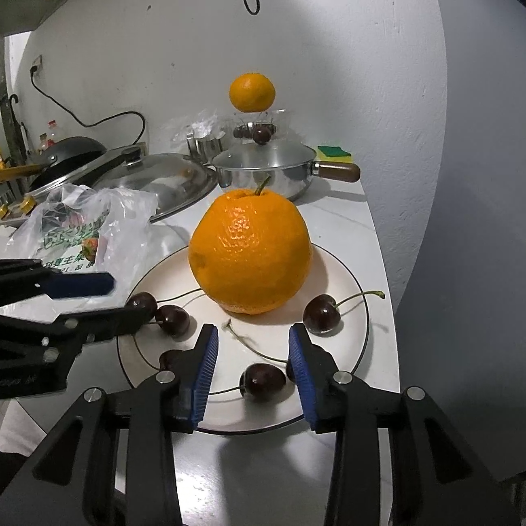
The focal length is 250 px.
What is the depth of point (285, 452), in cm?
12.0
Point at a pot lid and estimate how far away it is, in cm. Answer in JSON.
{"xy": [275, 154], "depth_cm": 35.9}
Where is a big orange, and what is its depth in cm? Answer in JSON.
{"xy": [251, 249], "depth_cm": 15.0}
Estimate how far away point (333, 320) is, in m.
0.163
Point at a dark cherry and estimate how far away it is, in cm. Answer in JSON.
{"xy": [172, 318], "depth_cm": 17.7}
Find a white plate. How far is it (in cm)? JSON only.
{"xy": [228, 415], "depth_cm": 12.8}
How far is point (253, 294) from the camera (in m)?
0.159
